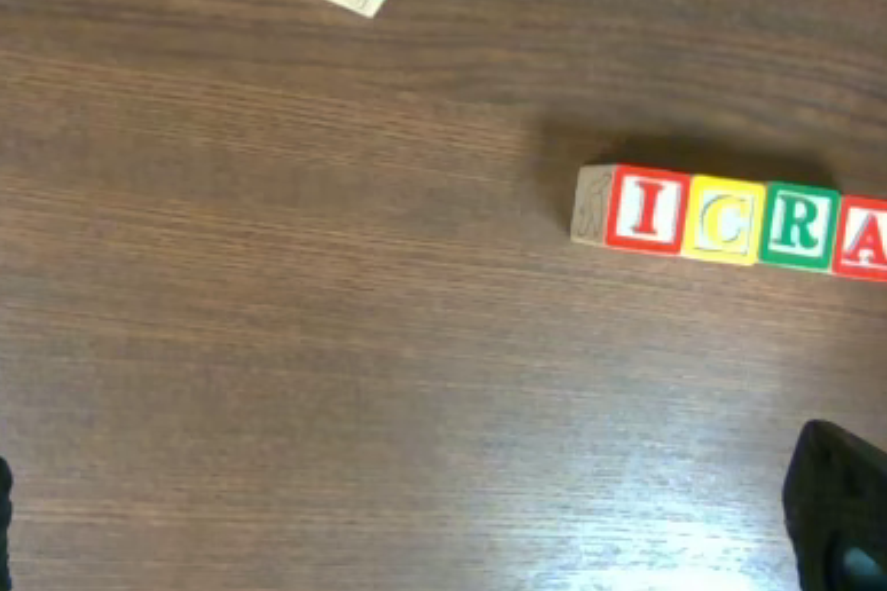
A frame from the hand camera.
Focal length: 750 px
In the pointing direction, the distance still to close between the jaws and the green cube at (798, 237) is 17.3 cm.
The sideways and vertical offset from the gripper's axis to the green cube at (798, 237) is 15.8 cm right and 5.4 cm down.
